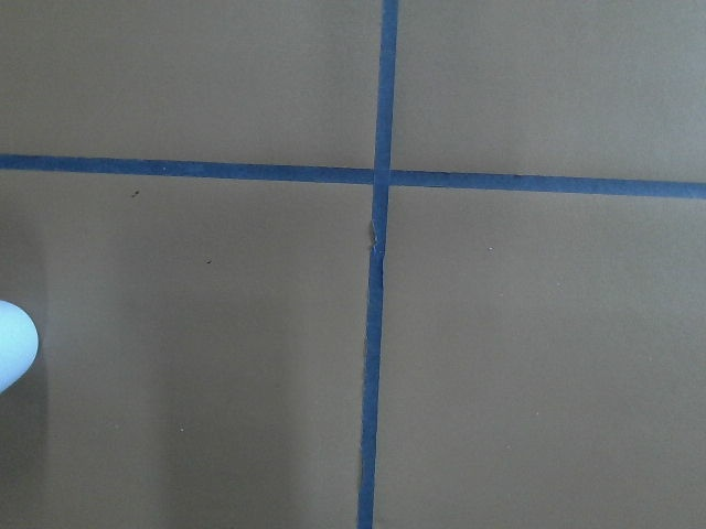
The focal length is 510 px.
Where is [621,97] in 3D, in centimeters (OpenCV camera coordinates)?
(17.2, -10.7, 32.8)

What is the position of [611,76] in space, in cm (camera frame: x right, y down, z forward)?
(16.6, -12.0, 32.8)

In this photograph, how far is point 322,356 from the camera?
1.095ft

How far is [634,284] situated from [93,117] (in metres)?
0.368

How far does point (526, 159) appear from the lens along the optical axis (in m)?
0.329

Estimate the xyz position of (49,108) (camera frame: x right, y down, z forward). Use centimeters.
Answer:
(-19.8, -10.0, 32.9)

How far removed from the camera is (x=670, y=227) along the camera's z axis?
0.331 m

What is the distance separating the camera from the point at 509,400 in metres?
0.334

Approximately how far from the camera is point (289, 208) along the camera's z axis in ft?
1.086

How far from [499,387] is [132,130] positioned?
0.954ft

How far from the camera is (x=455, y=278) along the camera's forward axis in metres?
0.332

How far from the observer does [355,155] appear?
330mm

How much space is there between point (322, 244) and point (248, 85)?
0.370 feet

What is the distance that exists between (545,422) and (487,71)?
0.761 feet

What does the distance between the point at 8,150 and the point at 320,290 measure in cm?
22.2

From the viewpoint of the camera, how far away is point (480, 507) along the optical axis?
33.6cm

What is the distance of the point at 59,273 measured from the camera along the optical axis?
33.3 centimetres

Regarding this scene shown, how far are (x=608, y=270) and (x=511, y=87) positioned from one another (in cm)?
13.4
